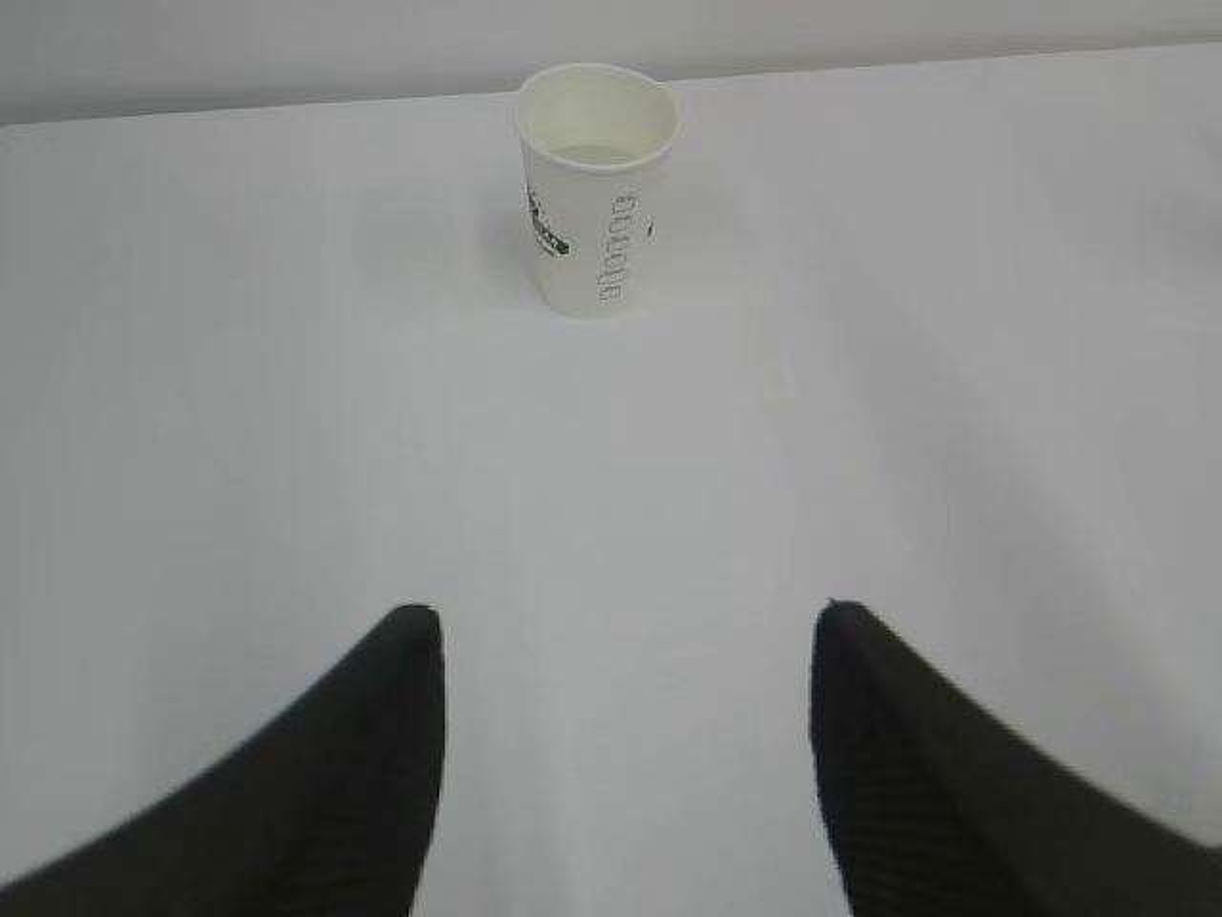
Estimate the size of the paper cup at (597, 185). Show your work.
Actual size ≈ 13.3 cm
Edges: (597, 65), (597, 316)
Apparent size = 316 − 65 = 251 px
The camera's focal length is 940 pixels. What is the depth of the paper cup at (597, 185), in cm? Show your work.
Depth = focal length × actual size / apparent size = 940 × 13.3 / 251 = 49.8 cm
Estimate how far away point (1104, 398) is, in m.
0.518
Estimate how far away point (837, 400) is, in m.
0.508
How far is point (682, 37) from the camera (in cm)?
70.3
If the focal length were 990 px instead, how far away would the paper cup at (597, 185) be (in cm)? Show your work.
Depth = focal length × actual size / apparent size = 990 × 13.3 / 251 = 52.5 cm
